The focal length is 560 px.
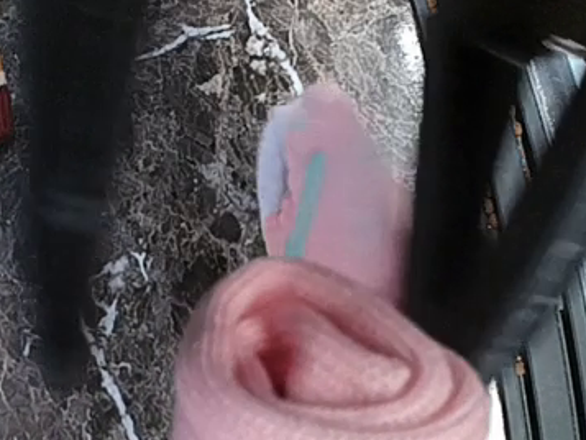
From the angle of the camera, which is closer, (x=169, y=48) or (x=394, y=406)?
(x=394, y=406)

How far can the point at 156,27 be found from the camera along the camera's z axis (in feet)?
1.08

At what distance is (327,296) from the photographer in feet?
0.20

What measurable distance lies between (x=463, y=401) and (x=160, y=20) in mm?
330

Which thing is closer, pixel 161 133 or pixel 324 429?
pixel 324 429

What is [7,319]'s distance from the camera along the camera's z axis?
30.0 cm

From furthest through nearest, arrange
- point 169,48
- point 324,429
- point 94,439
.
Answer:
point 169,48
point 94,439
point 324,429

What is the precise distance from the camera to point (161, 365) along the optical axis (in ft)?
0.95

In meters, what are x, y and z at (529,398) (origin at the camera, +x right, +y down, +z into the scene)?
(0.129, 0.096, 0.277)

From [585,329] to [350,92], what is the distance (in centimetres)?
18.7

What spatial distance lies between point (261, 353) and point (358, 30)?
29.9 centimetres

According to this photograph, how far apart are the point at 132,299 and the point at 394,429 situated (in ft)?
0.89

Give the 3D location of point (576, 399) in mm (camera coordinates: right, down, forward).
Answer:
(158, 99, 275)

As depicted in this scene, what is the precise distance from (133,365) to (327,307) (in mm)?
259

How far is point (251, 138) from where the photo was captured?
313 millimetres

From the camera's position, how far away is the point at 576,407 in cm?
27.4

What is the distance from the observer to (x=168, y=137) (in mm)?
315

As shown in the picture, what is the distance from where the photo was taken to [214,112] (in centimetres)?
31.6

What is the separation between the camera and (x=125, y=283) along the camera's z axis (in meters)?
0.30

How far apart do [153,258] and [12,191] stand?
10.3cm

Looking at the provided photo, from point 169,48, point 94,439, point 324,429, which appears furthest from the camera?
point 169,48

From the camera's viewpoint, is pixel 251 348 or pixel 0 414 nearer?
pixel 251 348

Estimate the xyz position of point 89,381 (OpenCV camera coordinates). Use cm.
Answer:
(-11.4, 8.8, 29.0)
